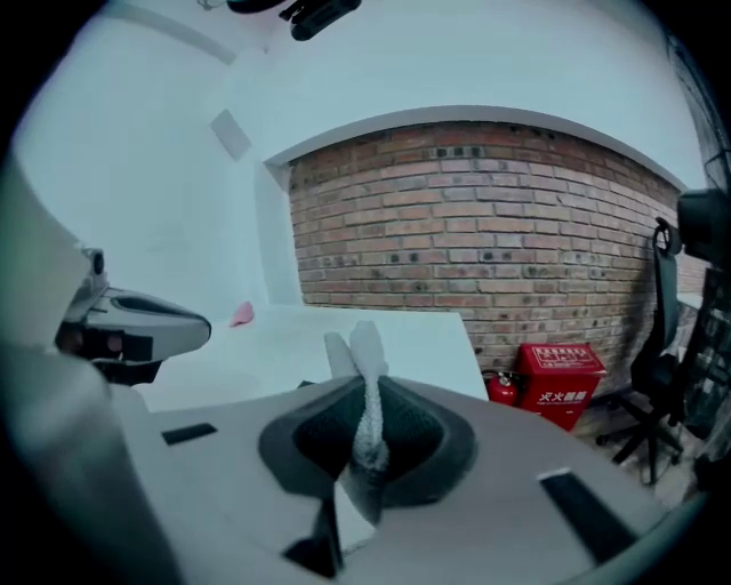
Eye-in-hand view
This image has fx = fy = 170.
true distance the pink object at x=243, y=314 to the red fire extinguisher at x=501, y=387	1018 millimeters
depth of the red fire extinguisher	544 millimeters
